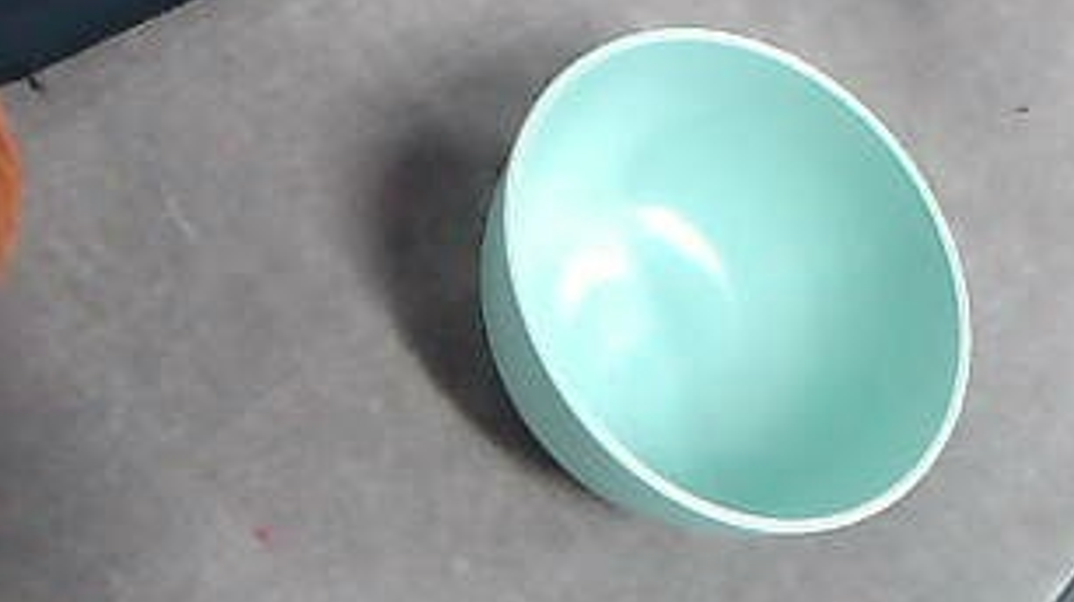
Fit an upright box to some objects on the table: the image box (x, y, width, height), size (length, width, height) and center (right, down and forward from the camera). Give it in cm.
1. mint green bowl: [483, 28, 486, 508], [12.1, 11.8, 5.5], [3.7, 0.1, 37.6] cm

